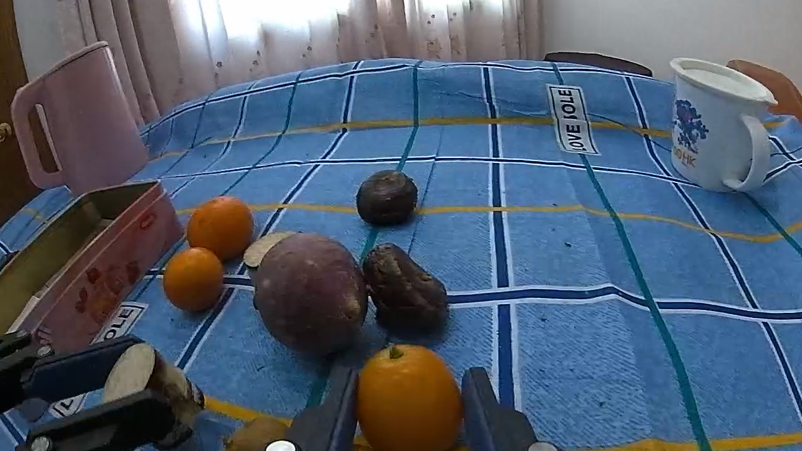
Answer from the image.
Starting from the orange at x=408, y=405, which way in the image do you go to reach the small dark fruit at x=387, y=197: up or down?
Up.
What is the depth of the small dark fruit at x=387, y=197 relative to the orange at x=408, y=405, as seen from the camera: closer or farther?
Farther.
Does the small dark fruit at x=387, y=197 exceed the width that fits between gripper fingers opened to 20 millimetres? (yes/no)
Yes.
